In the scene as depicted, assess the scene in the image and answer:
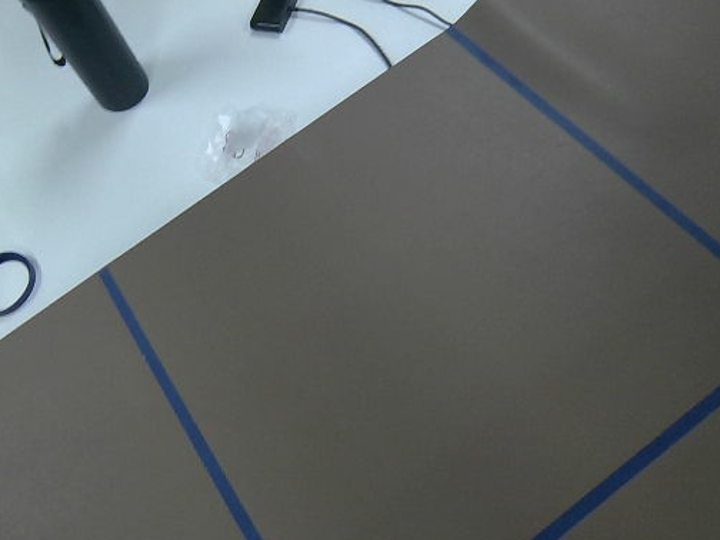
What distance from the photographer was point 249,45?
831 mm

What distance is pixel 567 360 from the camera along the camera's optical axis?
49.8 centimetres

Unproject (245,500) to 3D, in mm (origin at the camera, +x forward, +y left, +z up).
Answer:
(488, 86, -172)

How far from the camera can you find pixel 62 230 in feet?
2.391

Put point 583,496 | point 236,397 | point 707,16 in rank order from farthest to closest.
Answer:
point 707,16 > point 236,397 > point 583,496

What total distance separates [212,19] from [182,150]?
0.674 ft

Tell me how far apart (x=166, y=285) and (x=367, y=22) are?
0.439m

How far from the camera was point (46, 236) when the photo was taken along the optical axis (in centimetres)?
72.9

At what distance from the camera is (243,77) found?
81.3cm

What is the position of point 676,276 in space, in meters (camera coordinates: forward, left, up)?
(0.514, -0.240, -0.005)

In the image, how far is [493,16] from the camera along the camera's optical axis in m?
0.669

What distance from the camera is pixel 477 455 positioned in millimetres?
476

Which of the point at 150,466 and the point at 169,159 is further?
the point at 169,159

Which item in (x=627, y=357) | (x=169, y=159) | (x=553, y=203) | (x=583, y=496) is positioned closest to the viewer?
(x=583, y=496)

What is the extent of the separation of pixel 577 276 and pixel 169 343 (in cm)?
34.0

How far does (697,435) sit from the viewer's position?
459mm

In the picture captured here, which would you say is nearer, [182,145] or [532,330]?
[532,330]

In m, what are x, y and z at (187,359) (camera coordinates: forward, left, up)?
(0.549, 0.144, -0.075)

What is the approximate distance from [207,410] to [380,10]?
55.1 centimetres

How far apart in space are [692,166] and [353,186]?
0.923 ft

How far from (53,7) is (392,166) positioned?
1.290ft

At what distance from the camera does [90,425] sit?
1.759 feet
